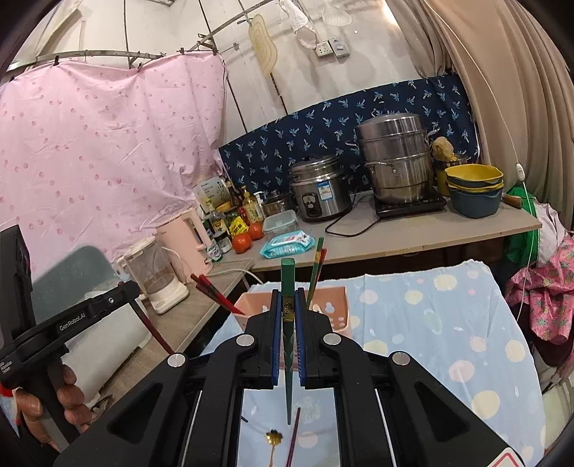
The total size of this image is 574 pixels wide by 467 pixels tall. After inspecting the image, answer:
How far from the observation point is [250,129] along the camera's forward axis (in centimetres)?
124.4

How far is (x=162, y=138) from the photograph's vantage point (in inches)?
35.84

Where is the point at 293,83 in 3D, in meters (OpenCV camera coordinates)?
(0.028, -0.898, 1.033)

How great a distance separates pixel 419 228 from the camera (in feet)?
2.084

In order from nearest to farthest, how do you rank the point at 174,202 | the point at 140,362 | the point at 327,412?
the point at 327,412
the point at 140,362
the point at 174,202

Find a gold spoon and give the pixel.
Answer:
(274, 437)

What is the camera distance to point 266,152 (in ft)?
3.896

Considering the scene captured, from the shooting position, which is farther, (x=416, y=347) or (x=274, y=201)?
(x=274, y=201)

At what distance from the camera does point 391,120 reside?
597 mm

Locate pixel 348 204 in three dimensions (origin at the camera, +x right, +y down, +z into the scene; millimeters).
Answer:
(264, -163, 957)

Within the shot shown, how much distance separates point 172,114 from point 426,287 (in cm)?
129.6

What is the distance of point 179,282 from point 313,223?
611 mm

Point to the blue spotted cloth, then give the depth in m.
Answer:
[431,323], 0.347 m

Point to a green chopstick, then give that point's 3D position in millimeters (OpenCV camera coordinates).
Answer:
(288, 280), at (0, 20, 110)

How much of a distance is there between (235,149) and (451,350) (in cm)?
134.8

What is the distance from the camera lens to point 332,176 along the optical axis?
0.878 metres

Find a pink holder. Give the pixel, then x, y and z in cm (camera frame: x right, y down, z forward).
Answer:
(334, 305), at (7.5, 10.7, 35.3)

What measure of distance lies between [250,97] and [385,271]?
121.8 cm

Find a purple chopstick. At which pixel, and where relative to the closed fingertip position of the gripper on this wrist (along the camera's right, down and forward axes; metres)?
(294, 431), offset (0.008, 0.256, 0.120)

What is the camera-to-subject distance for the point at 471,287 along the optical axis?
37.0 centimetres

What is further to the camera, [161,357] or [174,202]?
[174,202]

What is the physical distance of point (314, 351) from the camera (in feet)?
0.238
